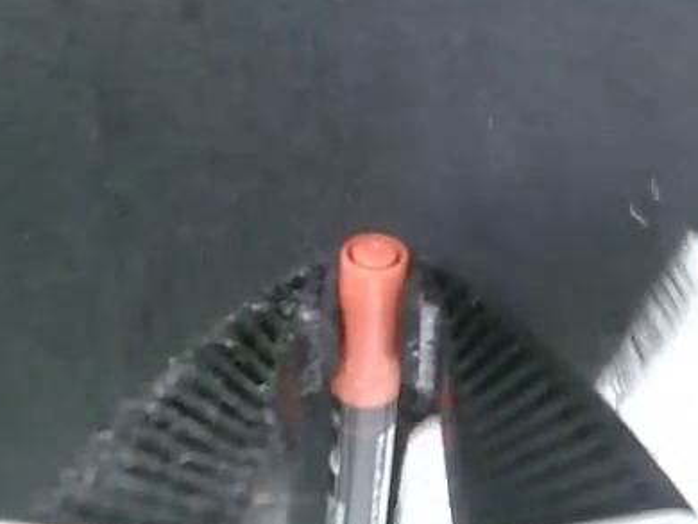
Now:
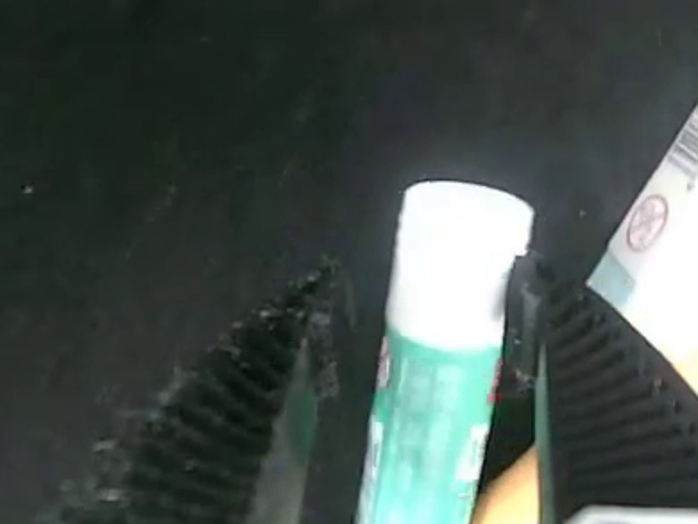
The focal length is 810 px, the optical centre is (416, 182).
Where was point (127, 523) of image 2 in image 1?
on the gripper
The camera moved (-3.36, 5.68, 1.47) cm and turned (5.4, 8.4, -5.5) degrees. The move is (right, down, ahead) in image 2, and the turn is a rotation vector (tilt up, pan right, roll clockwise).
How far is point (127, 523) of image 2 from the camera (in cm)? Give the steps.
In image 1: it moves with the camera, so can't triangulate
Estimated depth ≈ 8.3 cm
